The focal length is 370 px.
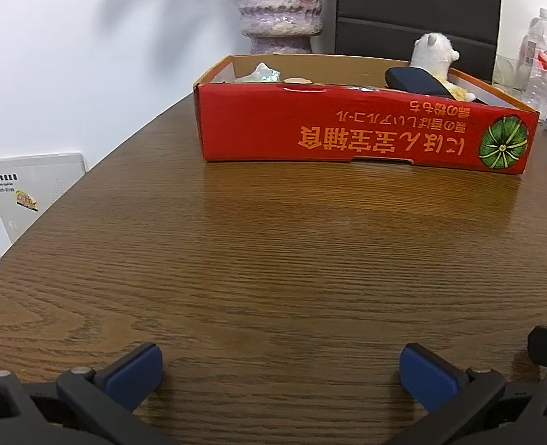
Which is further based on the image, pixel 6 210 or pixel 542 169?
pixel 6 210

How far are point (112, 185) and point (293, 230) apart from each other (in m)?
0.17

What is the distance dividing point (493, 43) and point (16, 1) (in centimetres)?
98.6

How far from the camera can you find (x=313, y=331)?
0.17m

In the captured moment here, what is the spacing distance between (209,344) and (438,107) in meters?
0.26

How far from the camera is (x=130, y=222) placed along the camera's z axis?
248 millimetres

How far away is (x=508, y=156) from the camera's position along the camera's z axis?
30.8cm

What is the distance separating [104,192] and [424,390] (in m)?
0.28

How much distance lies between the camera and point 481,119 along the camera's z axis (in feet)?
0.94

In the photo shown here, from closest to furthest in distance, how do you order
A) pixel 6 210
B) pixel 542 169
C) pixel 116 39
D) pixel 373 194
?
pixel 373 194, pixel 542 169, pixel 116 39, pixel 6 210

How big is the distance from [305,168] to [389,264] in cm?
13.4

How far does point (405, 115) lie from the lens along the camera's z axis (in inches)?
11.46

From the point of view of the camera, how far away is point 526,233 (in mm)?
231

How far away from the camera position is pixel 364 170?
0.31 meters

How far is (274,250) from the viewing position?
0.22 metres

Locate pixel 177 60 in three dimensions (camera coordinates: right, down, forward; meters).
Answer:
(-0.189, -0.320, 0.665)

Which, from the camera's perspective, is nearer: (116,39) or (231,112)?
(231,112)

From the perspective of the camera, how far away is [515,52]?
538 millimetres

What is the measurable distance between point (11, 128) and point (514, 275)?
3.547 ft

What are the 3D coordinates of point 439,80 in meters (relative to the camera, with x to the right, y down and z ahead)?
(0.212, -0.189, 0.424)

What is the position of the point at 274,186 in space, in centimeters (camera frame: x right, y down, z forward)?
(0.1, -2.8, 28.6)

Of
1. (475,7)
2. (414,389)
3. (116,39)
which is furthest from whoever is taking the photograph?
(116,39)

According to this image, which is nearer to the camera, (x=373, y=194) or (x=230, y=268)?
(x=230, y=268)
